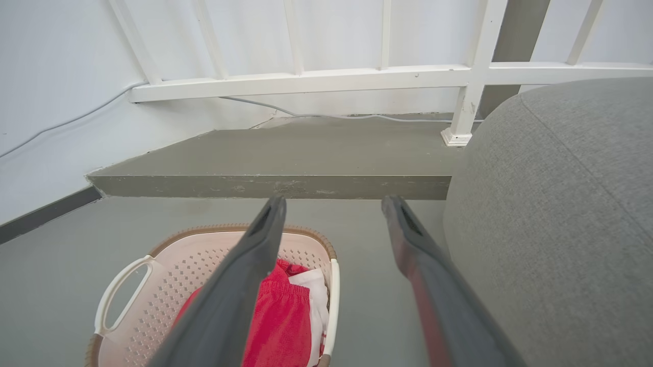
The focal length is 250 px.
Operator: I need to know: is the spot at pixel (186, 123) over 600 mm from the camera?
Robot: yep
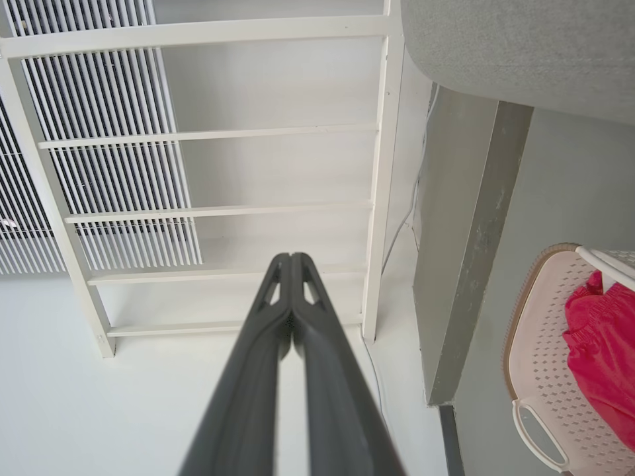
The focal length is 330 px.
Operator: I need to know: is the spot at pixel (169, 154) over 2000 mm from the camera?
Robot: nope
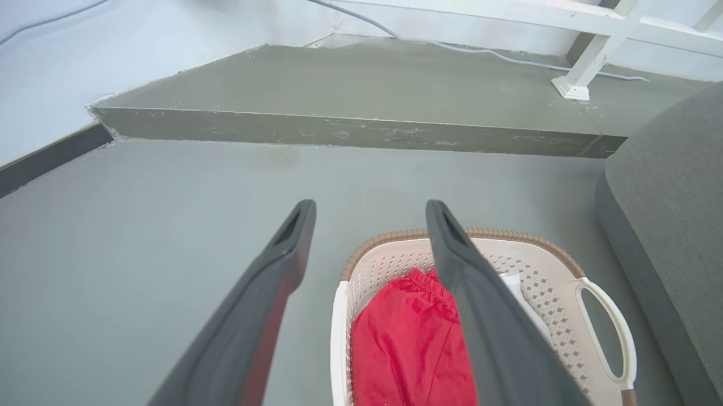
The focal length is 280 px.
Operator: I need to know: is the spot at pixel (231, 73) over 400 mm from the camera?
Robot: yep
